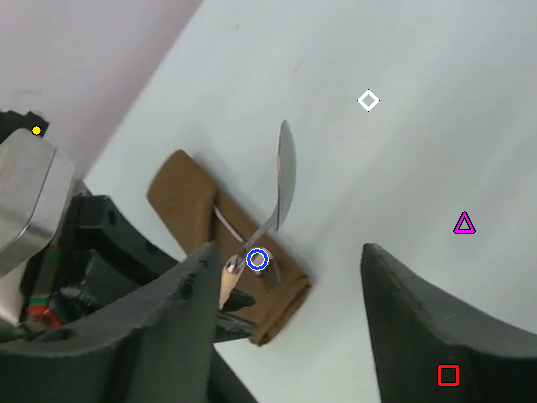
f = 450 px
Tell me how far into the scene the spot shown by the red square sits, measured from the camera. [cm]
6.1 centimetres
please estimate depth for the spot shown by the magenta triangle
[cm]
38.5 centimetres
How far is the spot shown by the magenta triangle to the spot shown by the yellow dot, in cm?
33.8 centimetres
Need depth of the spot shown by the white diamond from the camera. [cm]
47.4 centimetres
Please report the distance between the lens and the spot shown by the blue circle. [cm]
46.5 centimetres
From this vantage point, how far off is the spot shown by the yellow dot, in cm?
18.3 centimetres
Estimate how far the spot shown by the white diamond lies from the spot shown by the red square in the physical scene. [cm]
44.3 centimetres
